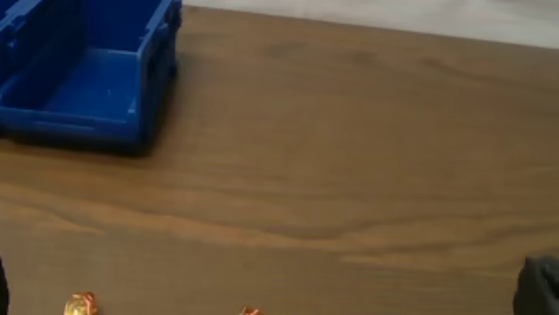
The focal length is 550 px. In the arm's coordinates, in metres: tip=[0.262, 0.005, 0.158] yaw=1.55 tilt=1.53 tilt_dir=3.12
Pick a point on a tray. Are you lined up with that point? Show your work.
Tray: at (68, 100)
Going straight down, the gripper lands: below the picture
Offset right in the picture: about -0.148 m
Offset up in the picture: about 0.292 m
Picture right, in the arm's axes = (cos(yaw), sin(yaw)) = (cos(1.55), sin(1.55)) = (0.021, 1.000)
Picture up, in the arm's axes = (-sin(yaw), cos(yaw)) = (-1.000, 0.021)
Move = offset right * picture right + offset up * picture up = -0.148 * (0.021, 1.000) + 0.292 * (-1.000, 0.021) = (-0.295, -0.142) m
Target = tip + move = (0.262, 0.005) + (-0.295, -0.142) = (-0.033, -0.137) m
Distance to move = sqrt((-0.295)^2 + (-0.142)^2) = 0.327 m
Lined up (within 0.02 m)? 0.327 >= 0.02, so no
